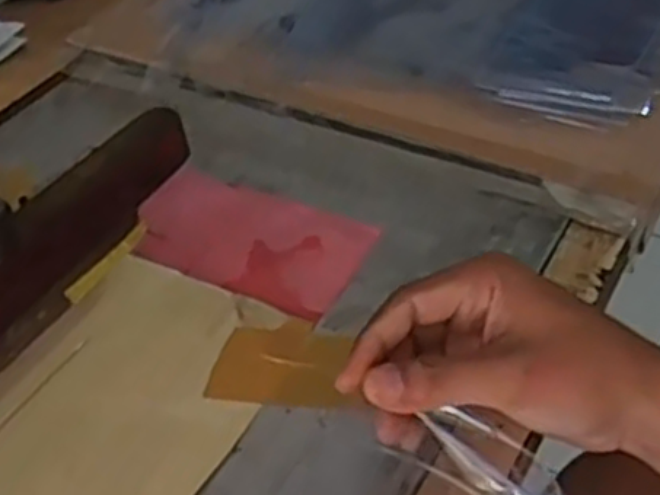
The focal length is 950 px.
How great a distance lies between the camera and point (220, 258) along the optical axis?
562mm

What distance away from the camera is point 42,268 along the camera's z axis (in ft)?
1.46

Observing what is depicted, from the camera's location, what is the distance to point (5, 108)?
71.4 centimetres

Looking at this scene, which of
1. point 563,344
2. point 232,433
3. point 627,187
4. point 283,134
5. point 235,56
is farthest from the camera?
point 235,56

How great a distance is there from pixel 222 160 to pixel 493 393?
291 millimetres

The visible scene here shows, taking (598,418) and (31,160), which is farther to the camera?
(31,160)

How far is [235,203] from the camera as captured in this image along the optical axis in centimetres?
59.4

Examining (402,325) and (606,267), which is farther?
(606,267)

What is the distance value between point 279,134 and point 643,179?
0.24 metres

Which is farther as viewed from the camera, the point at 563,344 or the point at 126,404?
the point at 126,404

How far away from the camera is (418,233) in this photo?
1.869 ft

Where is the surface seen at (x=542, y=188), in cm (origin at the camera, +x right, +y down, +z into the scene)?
(13.3, -3.7, 58.5)

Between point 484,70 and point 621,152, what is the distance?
121mm

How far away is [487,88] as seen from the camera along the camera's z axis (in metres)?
0.66

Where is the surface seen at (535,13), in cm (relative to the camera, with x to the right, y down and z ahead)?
(15.9, -18.1, 71.9)

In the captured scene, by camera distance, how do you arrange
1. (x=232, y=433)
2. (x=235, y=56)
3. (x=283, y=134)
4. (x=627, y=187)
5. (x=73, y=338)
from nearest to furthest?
(x=232, y=433) < (x=73, y=338) < (x=627, y=187) < (x=283, y=134) < (x=235, y=56)

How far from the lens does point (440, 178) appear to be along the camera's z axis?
0.59 meters

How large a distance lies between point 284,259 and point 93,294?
10.8 centimetres

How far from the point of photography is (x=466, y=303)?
16.72 inches

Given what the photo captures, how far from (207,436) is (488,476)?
0.14 m

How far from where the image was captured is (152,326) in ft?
1.70

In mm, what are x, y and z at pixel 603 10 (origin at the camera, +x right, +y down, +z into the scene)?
(214, -185, 721)

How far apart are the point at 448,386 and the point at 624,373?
7.6 cm
